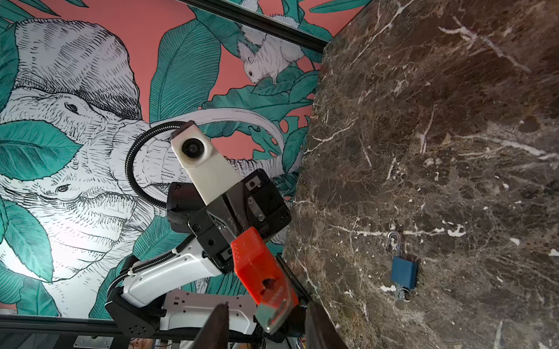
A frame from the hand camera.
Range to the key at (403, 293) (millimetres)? 345
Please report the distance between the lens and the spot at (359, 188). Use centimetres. 50.0
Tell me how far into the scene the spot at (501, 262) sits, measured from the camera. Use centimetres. 25.5
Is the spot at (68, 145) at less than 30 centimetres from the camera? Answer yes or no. no
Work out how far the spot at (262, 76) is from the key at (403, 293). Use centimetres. 72.2
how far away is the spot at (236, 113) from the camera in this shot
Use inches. 31.7
